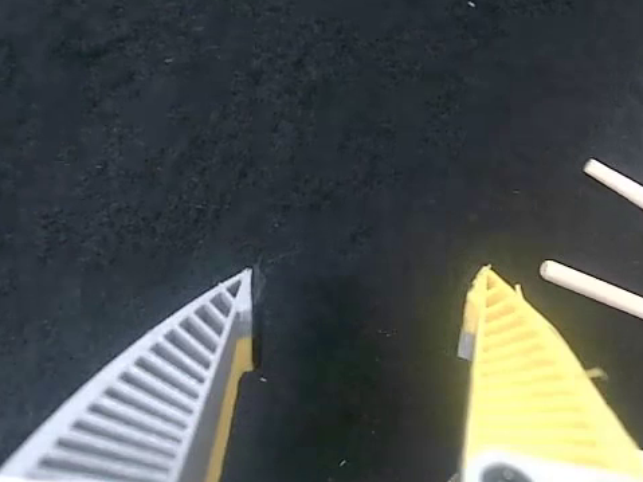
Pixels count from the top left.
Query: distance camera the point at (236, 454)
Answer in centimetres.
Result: Looking through the camera, the point at (236, 454) is about 15.6 cm away.
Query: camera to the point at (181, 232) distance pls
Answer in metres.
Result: Relative to the camera, the point at (181, 232) sits at a depth of 0.166 m.
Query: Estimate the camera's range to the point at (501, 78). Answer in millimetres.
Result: Along the camera's viewing axis, the point at (501, 78) is 190 mm out.
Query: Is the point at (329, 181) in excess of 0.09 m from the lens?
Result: Yes
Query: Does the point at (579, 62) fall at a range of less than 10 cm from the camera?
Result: No
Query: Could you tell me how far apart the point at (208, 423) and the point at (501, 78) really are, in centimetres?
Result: The straight-line distance between the point at (208, 423) and the point at (501, 78) is 14.3 cm.
